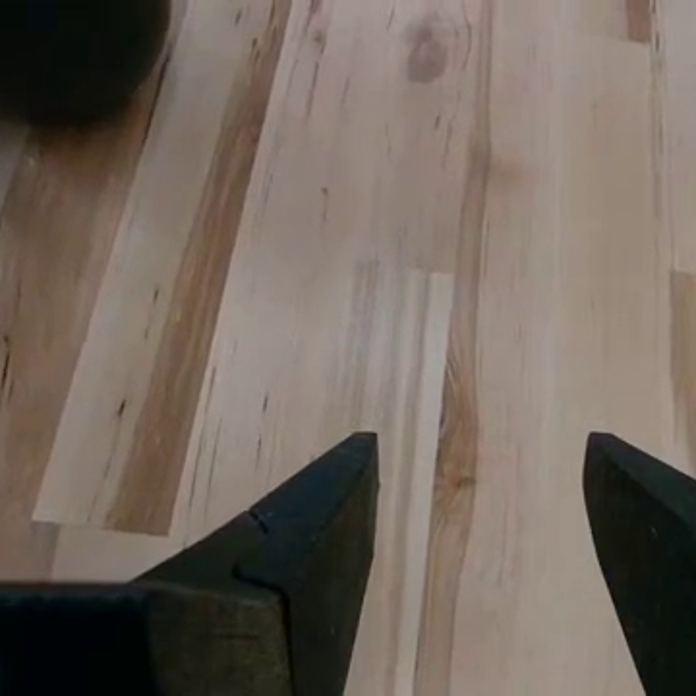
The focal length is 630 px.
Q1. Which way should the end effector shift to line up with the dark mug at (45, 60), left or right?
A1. left

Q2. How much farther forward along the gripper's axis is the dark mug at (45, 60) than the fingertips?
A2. 13.5 centimetres

